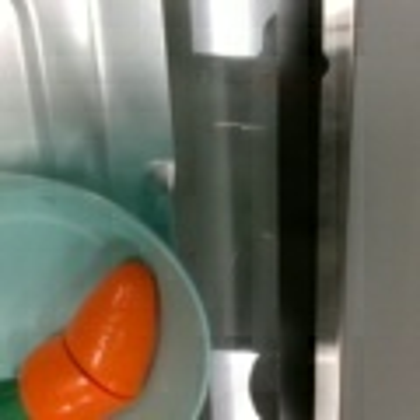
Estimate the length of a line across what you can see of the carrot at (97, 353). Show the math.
Physical size ≈ 3.5 cm
Edges: (69, 326), (138, 391)
Size in the image = √((138 − 69)² + (391 − 326)²) = 95 px
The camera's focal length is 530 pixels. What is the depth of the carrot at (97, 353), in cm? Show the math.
Distance from the camera = focal length × physical size ÷ size in the image = 530 × 3.5 ÷ 95 = 19.5 cm
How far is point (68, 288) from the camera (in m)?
0.210
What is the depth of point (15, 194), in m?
0.188
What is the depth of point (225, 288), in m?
0.234
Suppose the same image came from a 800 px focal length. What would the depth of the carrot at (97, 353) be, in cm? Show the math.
Distance from the camera = focal length × physical size ÷ size in the image = 800 × 3.5 ÷ 95 = 29.5 cm
